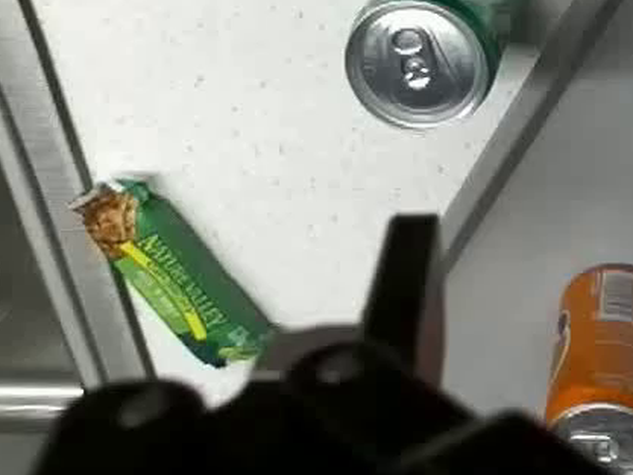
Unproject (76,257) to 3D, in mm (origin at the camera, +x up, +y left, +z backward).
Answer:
(-9, 126, -638)

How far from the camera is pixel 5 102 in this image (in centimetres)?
59.6

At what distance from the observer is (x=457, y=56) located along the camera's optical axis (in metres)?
0.401

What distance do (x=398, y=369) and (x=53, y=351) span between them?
28.18 inches

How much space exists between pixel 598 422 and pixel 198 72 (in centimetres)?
25.4

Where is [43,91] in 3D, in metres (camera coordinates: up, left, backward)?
(0.074, 0.133, -0.585)

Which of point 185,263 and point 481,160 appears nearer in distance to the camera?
point 481,160

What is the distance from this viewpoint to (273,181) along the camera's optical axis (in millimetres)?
580

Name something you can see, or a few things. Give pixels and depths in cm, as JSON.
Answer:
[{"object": "orange can", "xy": [615, 339], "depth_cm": 51.6}]

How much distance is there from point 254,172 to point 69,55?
105mm

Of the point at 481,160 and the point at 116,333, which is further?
the point at 116,333

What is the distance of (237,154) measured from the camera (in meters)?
0.577

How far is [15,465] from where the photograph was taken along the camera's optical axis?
822 millimetres

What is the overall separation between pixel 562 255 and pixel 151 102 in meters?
0.219

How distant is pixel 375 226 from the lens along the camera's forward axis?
57.8cm

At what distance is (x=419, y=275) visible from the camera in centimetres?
13.8

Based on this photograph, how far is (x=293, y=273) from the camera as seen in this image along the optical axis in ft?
2.000
